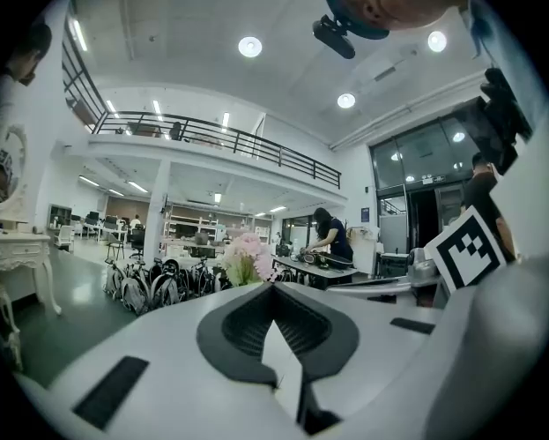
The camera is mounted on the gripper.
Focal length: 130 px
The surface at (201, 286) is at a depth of 1.62 m.
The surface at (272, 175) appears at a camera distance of 3.17 m.
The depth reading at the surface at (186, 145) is 2.21 m.
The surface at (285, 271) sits 2.57 m from the camera.
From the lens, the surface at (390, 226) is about 3.09 m away.
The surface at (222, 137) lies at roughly 3.00 m from the camera.
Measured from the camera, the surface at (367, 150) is 3.64 m away.
